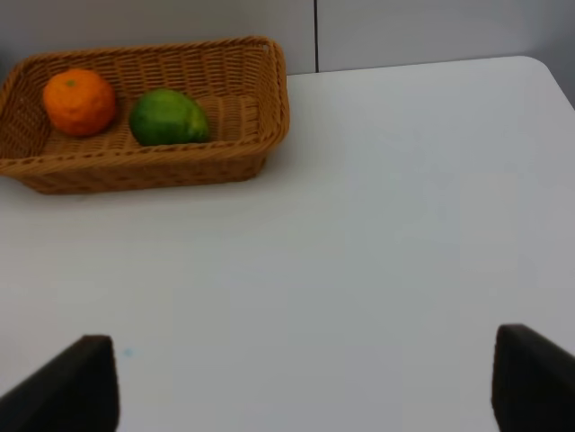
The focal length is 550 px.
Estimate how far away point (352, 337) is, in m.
0.428
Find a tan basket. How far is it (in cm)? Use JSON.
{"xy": [234, 76], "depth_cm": 65.1}
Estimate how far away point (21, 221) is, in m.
0.531
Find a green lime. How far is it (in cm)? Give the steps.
Position in the image: (164, 116)
Opposite edges: (130, 119), (205, 114)
Apparent size = √((205 − 130)² + (119 − 114)²) = 75 px
True size ≈ 7.5 cm
Depth = focal length × true size ÷ apparent size = 550 × 7.5 ÷ 75 = 55.0 cm
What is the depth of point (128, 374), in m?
0.415
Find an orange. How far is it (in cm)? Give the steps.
Position in the image: (78, 96)
Opposite edges: (47, 115), (112, 90)
Apparent size = √((112 − 47)² + (115 − 90)²) = 70 px
True size ≈ 7.2 cm
Depth = focal length × true size ÷ apparent size = 550 × 7.2 ÷ 70 = 56.6 cm
